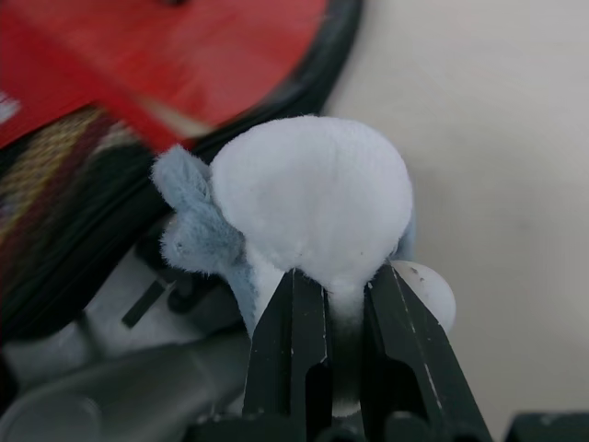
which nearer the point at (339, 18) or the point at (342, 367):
point at (342, 367)
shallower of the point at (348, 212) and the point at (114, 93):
point at (348, 212)
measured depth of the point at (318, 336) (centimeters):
6.5
